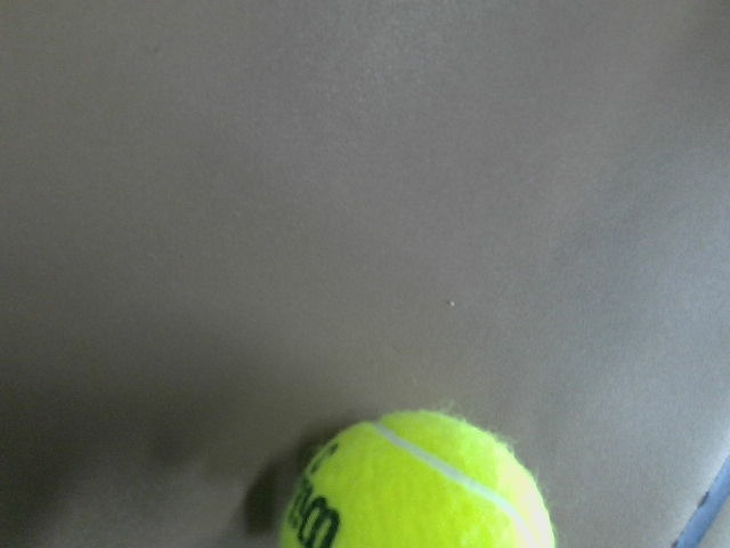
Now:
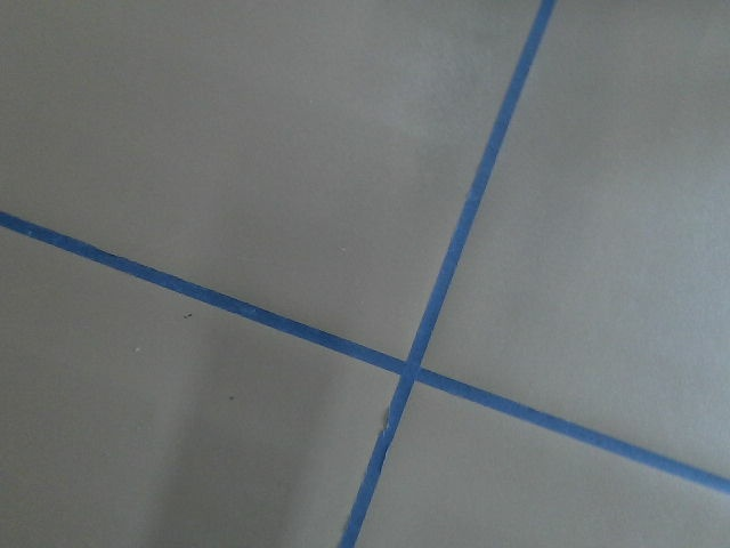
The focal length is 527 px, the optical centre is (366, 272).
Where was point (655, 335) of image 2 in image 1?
out of view
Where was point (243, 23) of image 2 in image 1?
[353, 66]
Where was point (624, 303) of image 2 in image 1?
out of view
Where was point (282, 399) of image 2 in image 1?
out of view
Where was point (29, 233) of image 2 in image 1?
out of view
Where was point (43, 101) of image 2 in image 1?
out of view
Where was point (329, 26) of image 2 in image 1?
[539, 142]
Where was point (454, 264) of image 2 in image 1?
out of view
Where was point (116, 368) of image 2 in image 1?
out of view
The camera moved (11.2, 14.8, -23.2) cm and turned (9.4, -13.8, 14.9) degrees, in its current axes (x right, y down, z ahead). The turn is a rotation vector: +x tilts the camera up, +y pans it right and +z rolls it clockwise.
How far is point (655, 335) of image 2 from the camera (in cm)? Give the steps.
Match in image 1: out of view, so can't triangulate
Estimated depth ≈ 36.8 cm
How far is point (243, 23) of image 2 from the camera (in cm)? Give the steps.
Match in image 1: (353, 66)
Lens distortion: small
With the camera's turn undone = (353, 66) rotated by (-9.4, 13.8, -14.9) degrees = (438, 152)
Shift in x = 438 − 243 = 195 px
Pixels from centre = 438 − 366 = 72 px
Depth = (focal length × move right − pixels from centre × move ahead) ÷ shift = (527 × 11.2 − 72 × (-23.2)) ÷ 195 = (5902.4 − (-1670.4)) ÷ 195 = 7572.8 ÷ 195 = 38.8 cm
